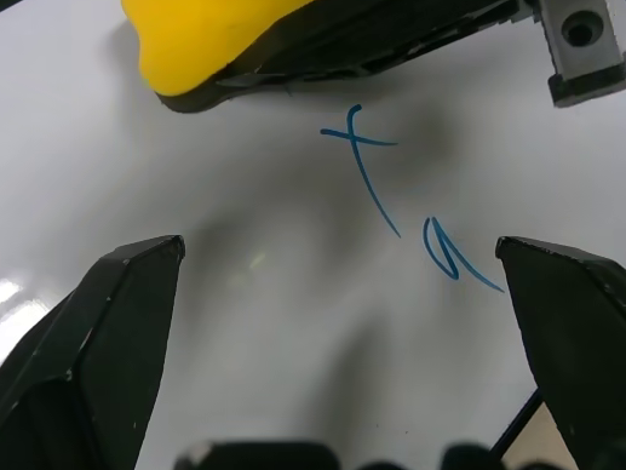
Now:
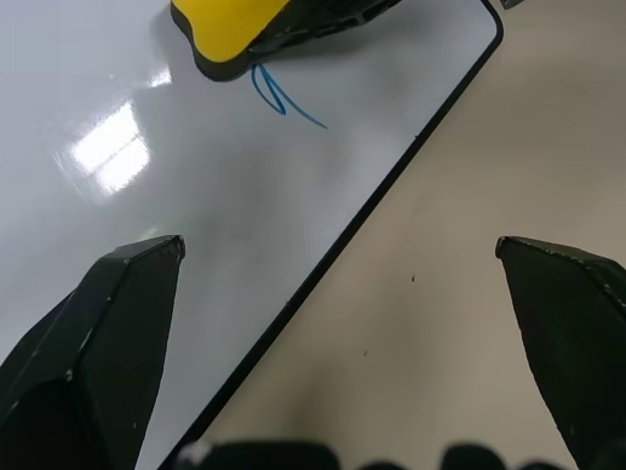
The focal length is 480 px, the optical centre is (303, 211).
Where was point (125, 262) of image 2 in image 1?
on the gripper
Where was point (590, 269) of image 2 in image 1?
on the gripper
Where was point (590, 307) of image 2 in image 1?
on the gripper
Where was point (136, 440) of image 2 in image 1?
on the gripper
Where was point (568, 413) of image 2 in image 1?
on the gripper
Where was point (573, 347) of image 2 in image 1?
on the gripper
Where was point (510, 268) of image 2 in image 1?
on the gripper
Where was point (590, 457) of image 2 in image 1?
on the gripper
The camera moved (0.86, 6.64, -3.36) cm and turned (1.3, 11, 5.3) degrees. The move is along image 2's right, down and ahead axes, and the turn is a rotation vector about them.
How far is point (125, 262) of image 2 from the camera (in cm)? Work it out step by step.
Match in image 1: it moves with the camera, so can't triangulate
Estimated depth ≈ 7.6 cm
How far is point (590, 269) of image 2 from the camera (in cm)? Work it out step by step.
Match in image 1: it moves with the camera, so can't triangulate
Estimated depth ≈ 7.4 cm
